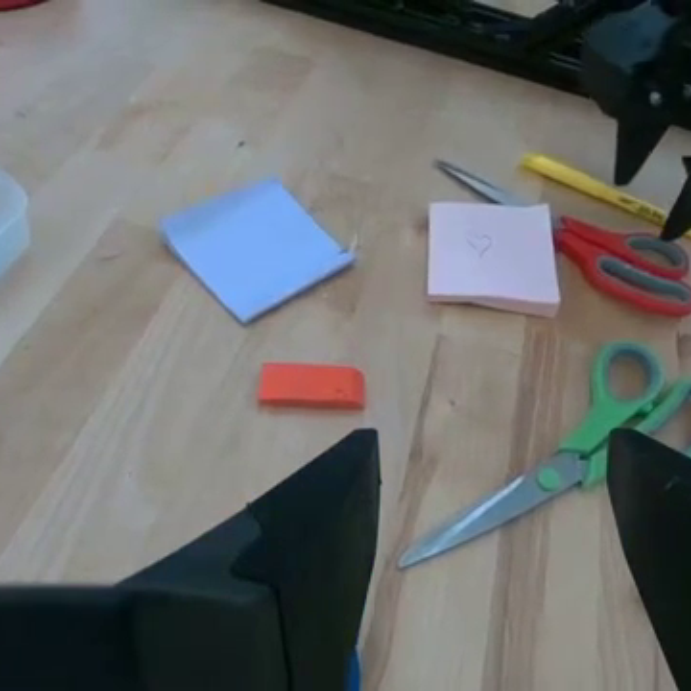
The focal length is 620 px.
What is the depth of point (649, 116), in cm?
41.9
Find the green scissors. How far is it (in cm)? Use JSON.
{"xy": [590, 452], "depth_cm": 30.4}
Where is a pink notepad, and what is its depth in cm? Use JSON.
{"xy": [494, 254], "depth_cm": 36.8}
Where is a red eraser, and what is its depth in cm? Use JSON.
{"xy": [311, 386], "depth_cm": 29.4}
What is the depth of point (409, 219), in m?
0.39
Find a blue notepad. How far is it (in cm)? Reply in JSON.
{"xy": [260, 246], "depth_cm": 34.2}
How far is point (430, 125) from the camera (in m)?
0.46
